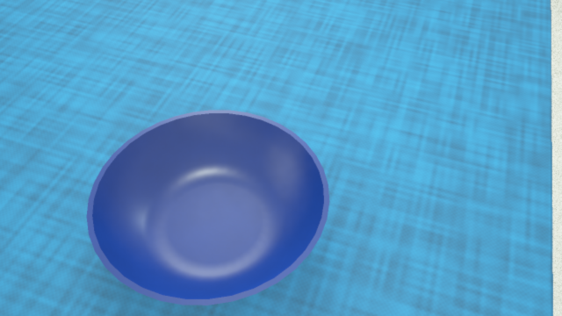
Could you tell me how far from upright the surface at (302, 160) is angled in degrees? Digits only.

31

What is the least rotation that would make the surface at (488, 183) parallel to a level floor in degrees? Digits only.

0

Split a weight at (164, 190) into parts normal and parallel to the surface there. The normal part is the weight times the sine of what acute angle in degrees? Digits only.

60

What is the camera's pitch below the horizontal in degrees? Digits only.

49

